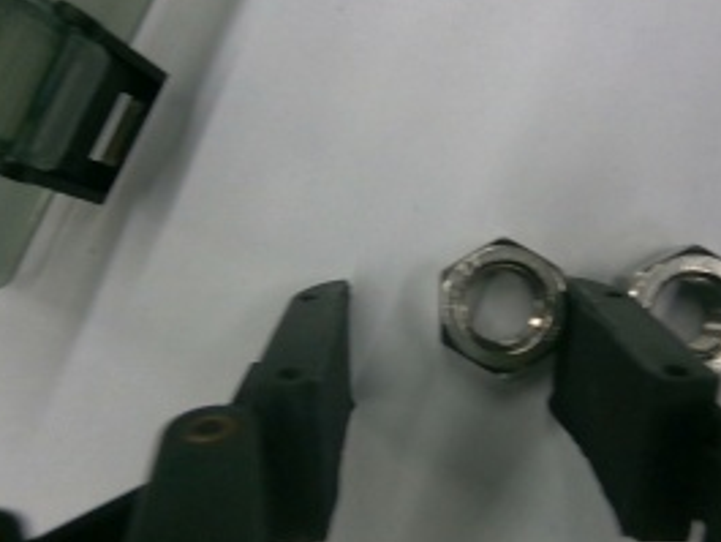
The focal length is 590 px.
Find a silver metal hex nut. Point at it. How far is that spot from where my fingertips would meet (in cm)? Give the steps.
Where the fingertips would meet: at (458, 324), depth ≈ 11.4 cm
Silver metal hex nut: at (501, 355), depth ≈ 9.0 cm
Ahead = object depth - fingertip depth = 9.0 - 11.4 = -2.4 cm
Right of the fingertips ≈ 0.5 cm
Down from the fingertips ≈ 0.3 cm
Straight-line distance = sqrt(ahead^2 + right^2 + down^2) = sqrt((-2.4)^2 + 0.5^2 + 0.3^2) = 2.5 cm
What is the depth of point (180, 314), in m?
0.112
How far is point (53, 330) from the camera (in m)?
0.114
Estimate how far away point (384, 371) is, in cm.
11.0
